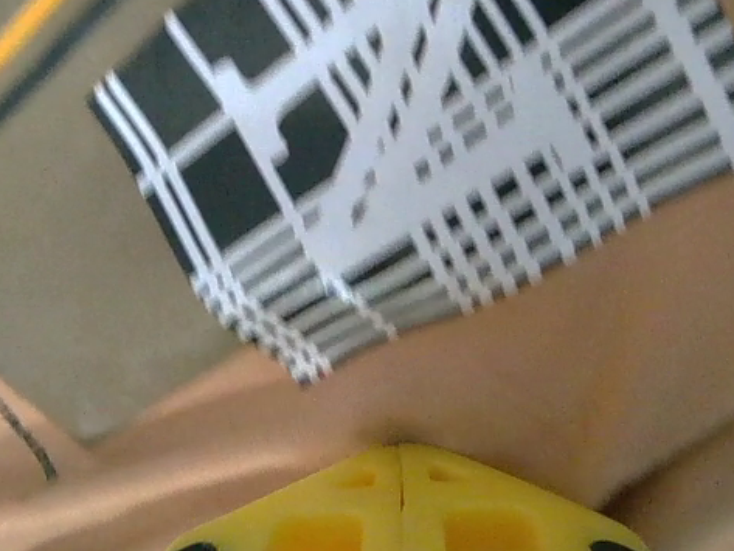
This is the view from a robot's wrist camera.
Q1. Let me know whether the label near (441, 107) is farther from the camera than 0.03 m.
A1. Yes

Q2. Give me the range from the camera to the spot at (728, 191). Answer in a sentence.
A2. Measured from the camera, the spot at (728, 191) is 0.071 m away.

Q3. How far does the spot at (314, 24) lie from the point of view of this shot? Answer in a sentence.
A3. From the viewpoint of this photo, the spot at (314, 24) is 0.078 m away.

